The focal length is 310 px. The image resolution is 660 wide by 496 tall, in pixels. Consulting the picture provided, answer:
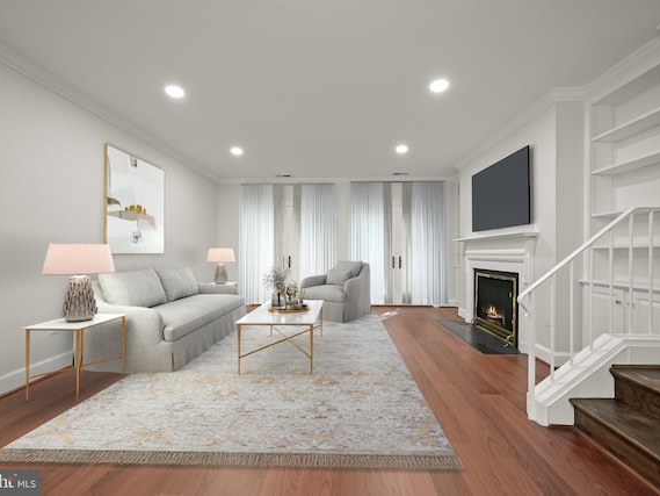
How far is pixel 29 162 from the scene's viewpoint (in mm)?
2621

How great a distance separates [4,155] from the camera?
7.99 ft

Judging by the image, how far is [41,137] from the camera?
8.95ft

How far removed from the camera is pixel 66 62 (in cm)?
255

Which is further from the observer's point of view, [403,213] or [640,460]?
[403,213]

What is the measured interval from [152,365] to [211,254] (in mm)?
2733

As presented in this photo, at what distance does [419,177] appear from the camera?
6.17 meters

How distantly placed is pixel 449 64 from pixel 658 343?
2.43 metres

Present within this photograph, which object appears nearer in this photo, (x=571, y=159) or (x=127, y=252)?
(x=571, y=159)

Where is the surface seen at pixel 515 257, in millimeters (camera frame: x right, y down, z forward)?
(2172, 109, 3643)

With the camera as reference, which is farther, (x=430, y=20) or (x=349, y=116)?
(x=349, y=116)

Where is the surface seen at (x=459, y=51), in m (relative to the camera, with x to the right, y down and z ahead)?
(0.99, -1.49, 2.37)

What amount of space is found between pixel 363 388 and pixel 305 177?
15.0 ft

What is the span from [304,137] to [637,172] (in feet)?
11.3

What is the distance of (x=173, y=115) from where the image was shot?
11.5 ft

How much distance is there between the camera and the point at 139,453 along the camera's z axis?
169 centimetres

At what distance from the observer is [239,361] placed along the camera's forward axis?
8.97ft

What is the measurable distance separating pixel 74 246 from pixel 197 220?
129 inches

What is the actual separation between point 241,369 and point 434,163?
441 cm

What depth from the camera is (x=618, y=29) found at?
7.10ft

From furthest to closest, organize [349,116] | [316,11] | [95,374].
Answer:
1. [349,116]
2. [95,374]
3. [316,11]

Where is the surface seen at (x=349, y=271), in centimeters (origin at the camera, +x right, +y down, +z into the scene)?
(34, 40, 540)

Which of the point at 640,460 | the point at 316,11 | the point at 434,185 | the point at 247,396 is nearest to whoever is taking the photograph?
the point at 640,460
